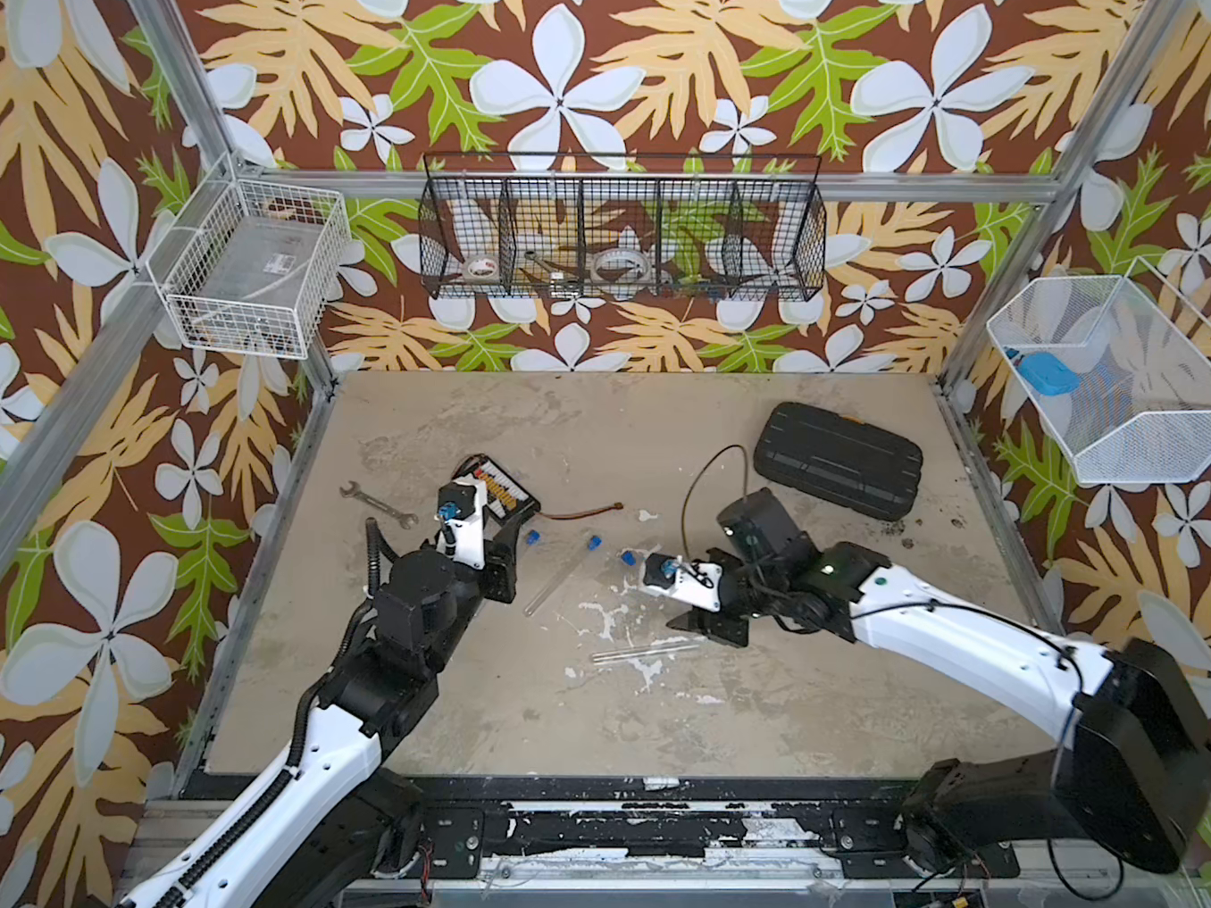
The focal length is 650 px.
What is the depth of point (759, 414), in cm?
119.5
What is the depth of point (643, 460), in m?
1.113
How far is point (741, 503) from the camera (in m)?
0.688
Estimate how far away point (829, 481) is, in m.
1.012
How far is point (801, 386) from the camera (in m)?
1.230
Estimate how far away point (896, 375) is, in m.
1.256
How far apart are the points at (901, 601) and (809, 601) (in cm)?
7.8
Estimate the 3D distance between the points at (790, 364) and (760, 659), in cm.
58.7
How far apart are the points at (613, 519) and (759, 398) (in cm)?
38.0
